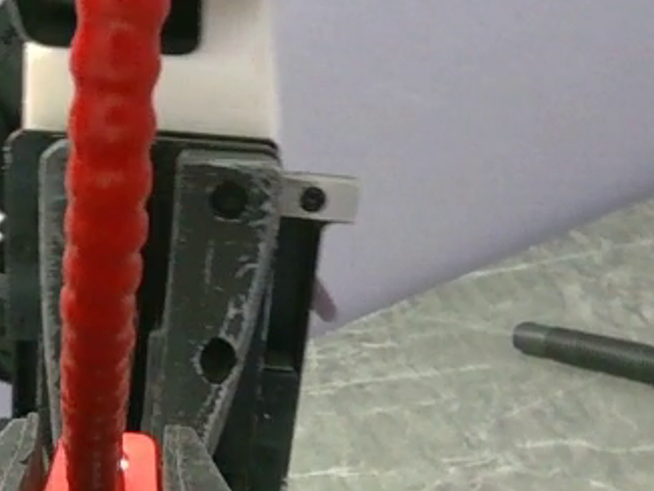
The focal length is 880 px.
Given pixel (375,7) and pixel (51,155), the farther one from the lens is pixel (375,7).
Given pixel (45,324) and pixel (97,409), the farther one from the lens is pixel (45,324).
Given pixel (447,145) and pixel (33,69), the farther one from the lens is pixel (447,145).
The distance separating pixel (457,200) and pixel (45,324) is roughly 698 mm.
A string stretched from pixel (33,69) to pixel (447,145) would measure 654 mm.
The camera sees pixel (457,200) at a depth of 853 mm.
The real-world distance between pixel (97,409) and pixel (51,155) is approximately 109 mm.
